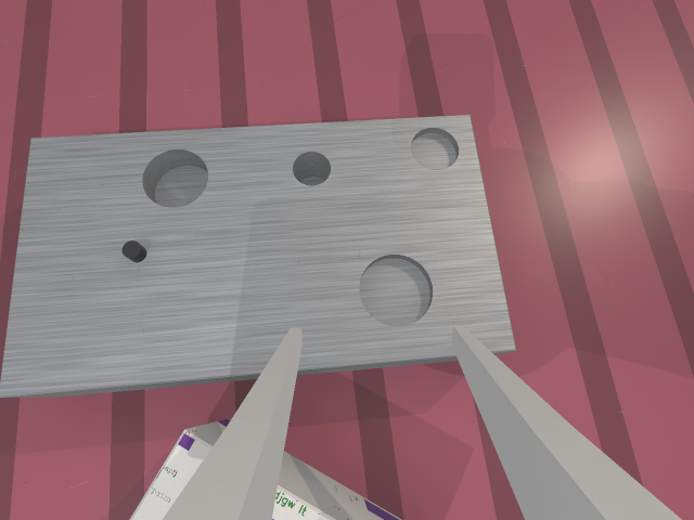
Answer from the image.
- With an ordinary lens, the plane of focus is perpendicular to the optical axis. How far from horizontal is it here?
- ~17°
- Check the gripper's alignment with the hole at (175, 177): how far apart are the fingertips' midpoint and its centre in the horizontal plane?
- ~10.7cm
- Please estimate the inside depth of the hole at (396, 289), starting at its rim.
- ~0.5cm
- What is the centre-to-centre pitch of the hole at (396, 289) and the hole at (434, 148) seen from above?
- ~6.7cm
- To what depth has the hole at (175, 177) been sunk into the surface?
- ~1.4cm
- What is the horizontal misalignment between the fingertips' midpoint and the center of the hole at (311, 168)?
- ~7.9cm
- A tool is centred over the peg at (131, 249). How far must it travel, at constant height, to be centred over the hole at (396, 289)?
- ~10.4cm
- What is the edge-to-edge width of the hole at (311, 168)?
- ~1.6cm
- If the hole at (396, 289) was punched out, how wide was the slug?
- ~3.0cm
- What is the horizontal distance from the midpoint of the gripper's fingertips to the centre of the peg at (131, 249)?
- ~9.9cm
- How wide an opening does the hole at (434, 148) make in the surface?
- ~2.1cm
